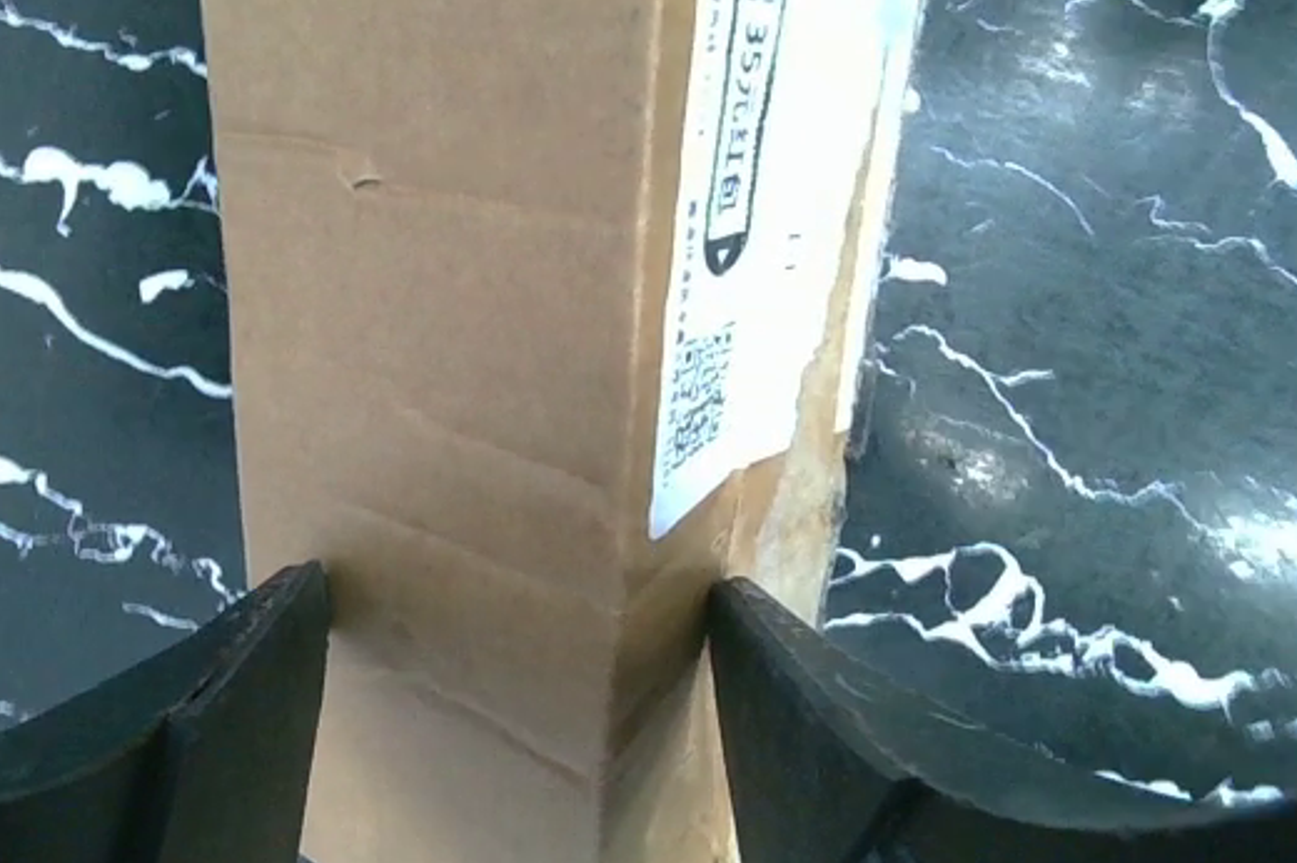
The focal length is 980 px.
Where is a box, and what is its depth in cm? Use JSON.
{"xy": [554, 125], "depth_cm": 9.8}
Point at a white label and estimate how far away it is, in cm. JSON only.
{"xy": [789, 58], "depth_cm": 11.3}
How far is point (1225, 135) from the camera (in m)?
0.184
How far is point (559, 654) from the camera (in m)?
0.121
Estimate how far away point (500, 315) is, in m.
0.109
